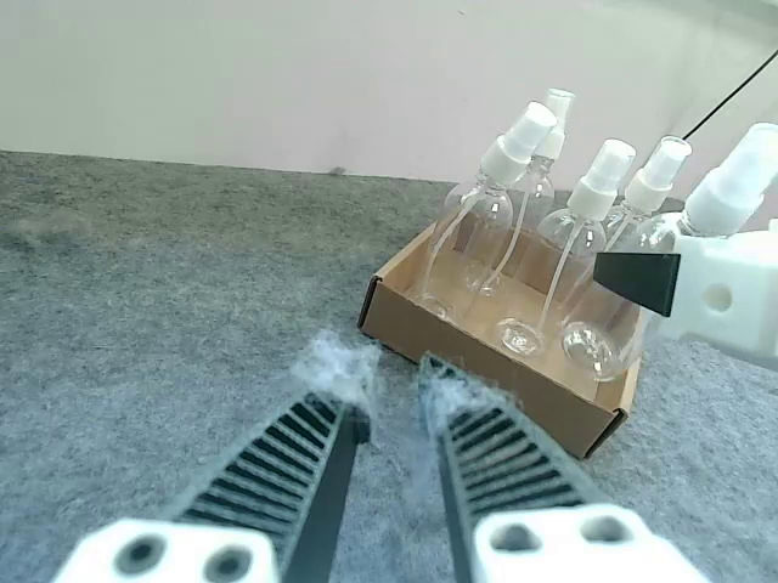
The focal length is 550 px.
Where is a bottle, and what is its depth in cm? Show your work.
Pixel: (474, 224)
Edges: (448, 193), (512, 219)
Size in pixels = √((512 - 448)² + (219 - 193)²) = 69 px
True size ≈ 4.2 cm
Depth = focal length · true size / size in pixels = 550 · 4.2 / 69 = 33.5 cm
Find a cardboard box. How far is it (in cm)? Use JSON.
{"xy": [579, 409], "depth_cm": 28.3}
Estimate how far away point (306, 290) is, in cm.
35.9
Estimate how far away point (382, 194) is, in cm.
50.7
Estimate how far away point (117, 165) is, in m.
0.412
